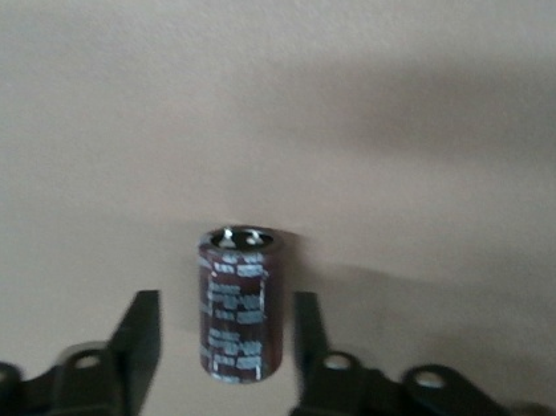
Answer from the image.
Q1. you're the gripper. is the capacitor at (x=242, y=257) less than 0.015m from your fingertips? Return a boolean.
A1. False

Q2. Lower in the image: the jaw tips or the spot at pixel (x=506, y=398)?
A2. The spot at pixel (x=506, y=398)

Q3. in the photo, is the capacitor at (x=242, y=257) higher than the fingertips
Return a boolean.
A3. True

